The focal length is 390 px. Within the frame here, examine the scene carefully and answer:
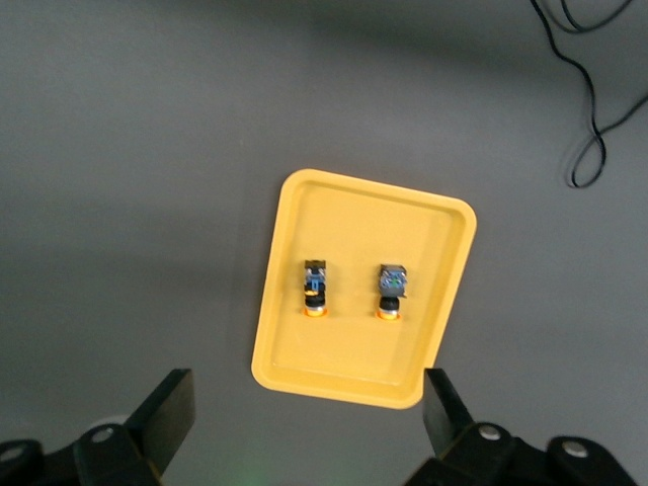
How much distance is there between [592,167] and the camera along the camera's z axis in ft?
1.757

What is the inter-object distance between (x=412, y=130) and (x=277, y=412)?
0.480m

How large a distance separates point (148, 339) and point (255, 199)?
0.275 m

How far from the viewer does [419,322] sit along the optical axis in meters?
0.592

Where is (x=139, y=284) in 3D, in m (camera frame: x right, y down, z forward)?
(-0.274, 0.058, 0.569)

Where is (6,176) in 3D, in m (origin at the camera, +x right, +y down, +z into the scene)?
(-0.432, -0.092, 0.524)

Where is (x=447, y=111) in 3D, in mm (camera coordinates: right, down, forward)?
(158, -174, 512)

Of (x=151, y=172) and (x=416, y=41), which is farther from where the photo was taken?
(x=151, y=172)

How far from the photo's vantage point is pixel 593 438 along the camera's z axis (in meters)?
0.661

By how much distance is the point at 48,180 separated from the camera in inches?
20.73

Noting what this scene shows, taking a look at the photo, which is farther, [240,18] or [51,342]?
[51,342]

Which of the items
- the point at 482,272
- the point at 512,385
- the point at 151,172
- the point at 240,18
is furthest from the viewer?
the point at 512,385

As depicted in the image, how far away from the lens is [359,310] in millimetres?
586

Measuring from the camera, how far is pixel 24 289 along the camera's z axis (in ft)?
1.861

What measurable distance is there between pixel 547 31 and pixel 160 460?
59.7cm

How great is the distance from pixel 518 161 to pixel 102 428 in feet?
1.832

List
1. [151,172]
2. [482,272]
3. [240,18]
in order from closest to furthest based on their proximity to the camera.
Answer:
[240,18]
[151,172]
[482,272]

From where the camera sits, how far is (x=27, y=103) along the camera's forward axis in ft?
1.641

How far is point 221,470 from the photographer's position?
26.05 inches

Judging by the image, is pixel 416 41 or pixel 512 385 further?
pixel 512 385

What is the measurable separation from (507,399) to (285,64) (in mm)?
611

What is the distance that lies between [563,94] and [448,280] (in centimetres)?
28.8

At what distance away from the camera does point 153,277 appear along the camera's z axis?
0.567m
